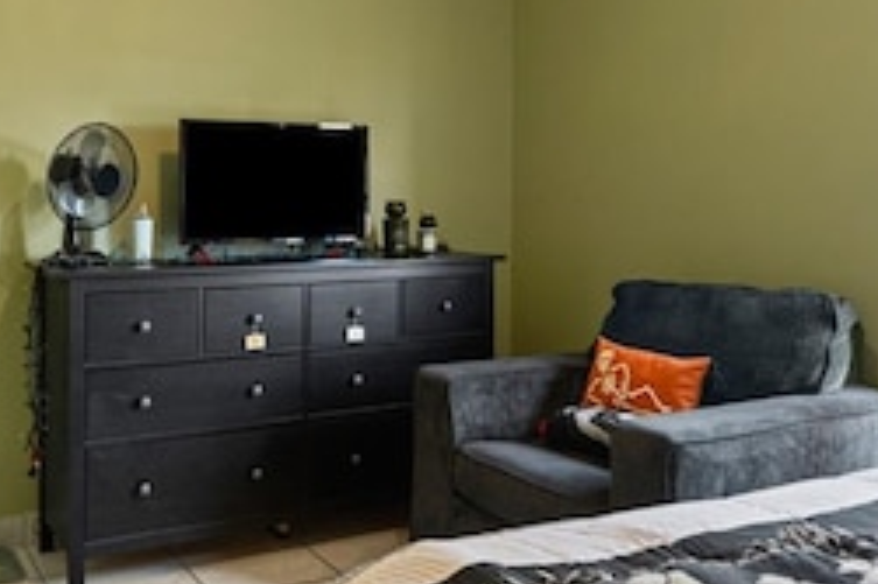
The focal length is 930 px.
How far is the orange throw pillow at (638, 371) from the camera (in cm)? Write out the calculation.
Endpoints: (587, 371), (704, 393)
True span: about 35.1 cm
Span in the image = sqrt((704 - 587)^2 + (393 - 371)^2) = 119 px
Depth = focal length * true span / span in the image = 930 * 35.1 / 119 = 274.3 cm
